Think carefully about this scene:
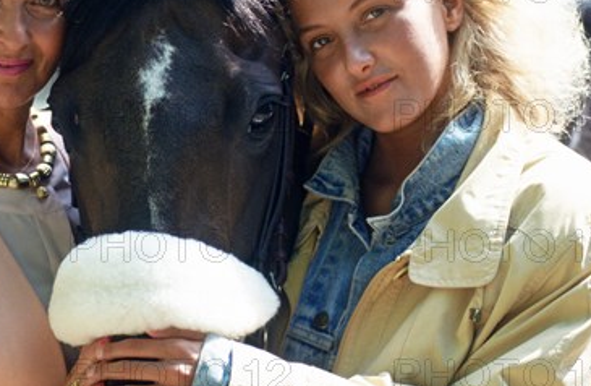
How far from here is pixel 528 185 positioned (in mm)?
2327

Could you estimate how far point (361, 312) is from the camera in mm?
2351

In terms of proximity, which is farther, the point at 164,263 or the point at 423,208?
the point at 423,208

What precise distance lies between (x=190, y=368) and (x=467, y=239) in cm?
52

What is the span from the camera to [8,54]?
7.88 feet

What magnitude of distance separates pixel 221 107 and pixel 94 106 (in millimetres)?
210

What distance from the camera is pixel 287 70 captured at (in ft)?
8.08

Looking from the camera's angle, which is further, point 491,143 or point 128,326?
point 491,143

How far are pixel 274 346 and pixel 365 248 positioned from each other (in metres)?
0.26

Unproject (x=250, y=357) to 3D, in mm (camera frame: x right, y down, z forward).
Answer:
(-70, 252, 2101)

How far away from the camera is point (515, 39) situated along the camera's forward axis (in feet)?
8.43

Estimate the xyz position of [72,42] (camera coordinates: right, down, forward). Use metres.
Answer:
(-0.39, -0.26, 2.35)

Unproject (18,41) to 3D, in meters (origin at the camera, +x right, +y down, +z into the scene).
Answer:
(-0.49, -0.27, 2.38)

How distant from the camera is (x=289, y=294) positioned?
2.55 metres

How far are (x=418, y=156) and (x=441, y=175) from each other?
0.18m

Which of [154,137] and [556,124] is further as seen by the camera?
[556,124]

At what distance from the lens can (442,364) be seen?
225cm

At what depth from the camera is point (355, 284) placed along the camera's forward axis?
241 cm

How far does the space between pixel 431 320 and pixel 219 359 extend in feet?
1.27

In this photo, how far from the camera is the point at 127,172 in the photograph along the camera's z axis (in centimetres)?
217

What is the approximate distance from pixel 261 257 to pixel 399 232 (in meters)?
0.25
